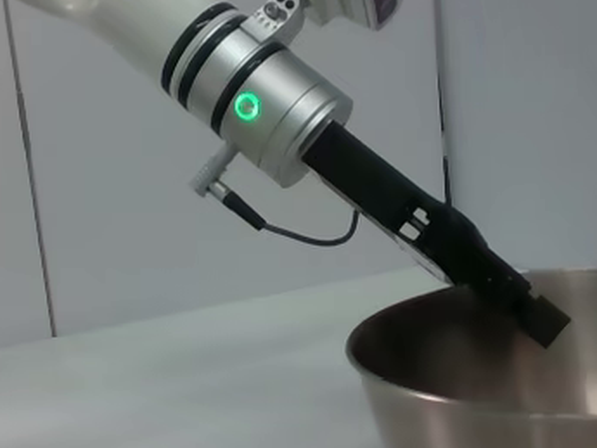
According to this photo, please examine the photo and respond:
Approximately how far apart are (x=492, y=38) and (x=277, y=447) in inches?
19.57

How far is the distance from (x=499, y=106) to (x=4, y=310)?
0.456 meters

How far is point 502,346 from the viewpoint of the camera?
49.1cm

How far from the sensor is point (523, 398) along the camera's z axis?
1.592 feet

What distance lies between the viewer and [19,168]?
824mm

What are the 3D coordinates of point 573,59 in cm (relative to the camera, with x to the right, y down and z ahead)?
(21.6, -12.9, 83.9)

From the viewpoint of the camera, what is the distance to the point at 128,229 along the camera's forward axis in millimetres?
868

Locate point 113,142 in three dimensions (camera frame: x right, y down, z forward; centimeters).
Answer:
(-15.2, -6.7, 85.7)

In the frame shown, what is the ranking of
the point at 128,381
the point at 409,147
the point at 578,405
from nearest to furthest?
1. the point at 578,405
2. the point at 128,381
3. the point at 409,147

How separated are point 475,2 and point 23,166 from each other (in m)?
0.417

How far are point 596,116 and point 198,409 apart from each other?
15.87 inches

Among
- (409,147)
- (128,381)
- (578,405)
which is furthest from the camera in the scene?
(409,147)

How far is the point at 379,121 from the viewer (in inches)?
38.10

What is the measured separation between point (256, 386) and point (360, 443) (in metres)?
0.127

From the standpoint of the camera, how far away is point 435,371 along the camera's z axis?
0.474 meters

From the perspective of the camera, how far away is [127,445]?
57.2cm

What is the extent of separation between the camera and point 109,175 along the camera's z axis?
858 mm

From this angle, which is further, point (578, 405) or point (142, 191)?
point (142, 191)

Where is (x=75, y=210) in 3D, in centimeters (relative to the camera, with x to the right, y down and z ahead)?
(-18.2, -1.1, 84.7)

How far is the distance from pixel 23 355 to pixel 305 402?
0.898 ft

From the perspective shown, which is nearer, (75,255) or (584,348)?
(584,348)

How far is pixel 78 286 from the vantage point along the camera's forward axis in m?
0.853
